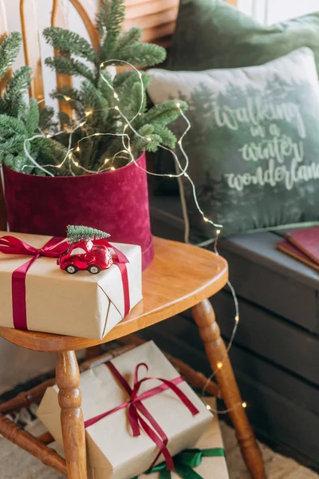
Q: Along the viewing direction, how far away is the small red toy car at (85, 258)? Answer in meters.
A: Its depth is about 1.5 m.
